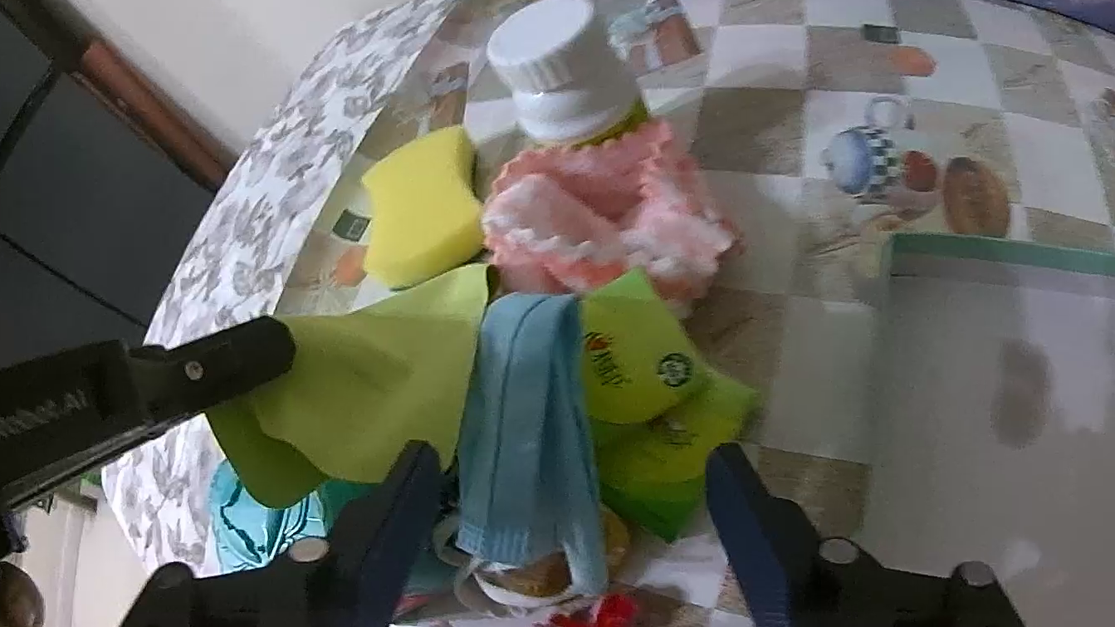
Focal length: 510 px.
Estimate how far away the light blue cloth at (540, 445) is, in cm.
14.1
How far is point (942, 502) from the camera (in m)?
0.142
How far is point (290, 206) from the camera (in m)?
0.405
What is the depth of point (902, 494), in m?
0.150
